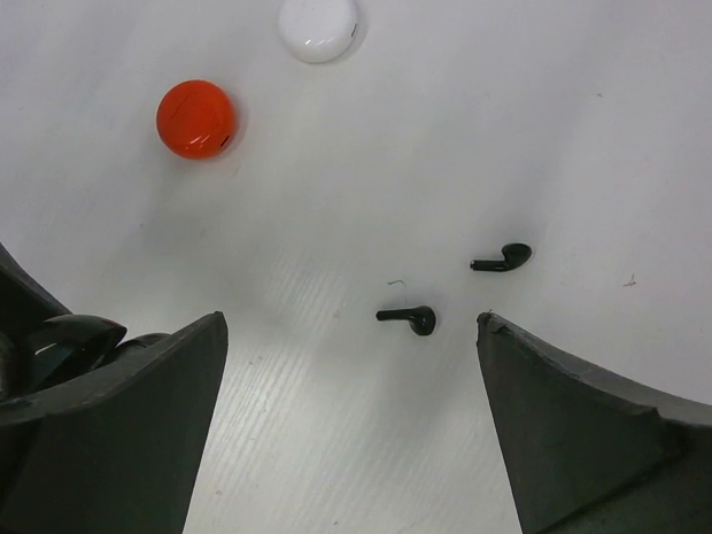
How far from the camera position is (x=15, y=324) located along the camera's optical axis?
0.121 meters

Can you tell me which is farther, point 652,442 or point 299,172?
point 299,172

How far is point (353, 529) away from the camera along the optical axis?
0.789 ft

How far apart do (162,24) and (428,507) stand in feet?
1.139

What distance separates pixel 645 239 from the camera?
0.781ft

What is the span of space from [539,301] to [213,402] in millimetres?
180

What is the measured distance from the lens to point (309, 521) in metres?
0.245

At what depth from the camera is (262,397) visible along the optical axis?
258 mm

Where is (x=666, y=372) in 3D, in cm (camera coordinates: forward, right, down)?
(22.7, 16.0, 5.4)

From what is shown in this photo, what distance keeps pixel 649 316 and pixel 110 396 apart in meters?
0.250

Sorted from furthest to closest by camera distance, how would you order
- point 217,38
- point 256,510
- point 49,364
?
point 217,38
point 256,510
point 49,364

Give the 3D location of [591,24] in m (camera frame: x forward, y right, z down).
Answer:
(0.259, 0.137, -0.141)

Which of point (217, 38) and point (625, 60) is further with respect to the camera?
point (217, 38)

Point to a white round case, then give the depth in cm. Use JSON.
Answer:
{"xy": [319, 23], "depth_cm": 26.5}

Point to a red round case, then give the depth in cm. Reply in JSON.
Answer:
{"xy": [195, 118], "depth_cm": 27.0}

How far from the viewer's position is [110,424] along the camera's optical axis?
7.9 centimetres

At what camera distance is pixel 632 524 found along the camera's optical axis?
0.070m

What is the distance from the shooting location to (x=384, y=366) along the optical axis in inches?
9.85

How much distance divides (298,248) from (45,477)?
0.685 feet
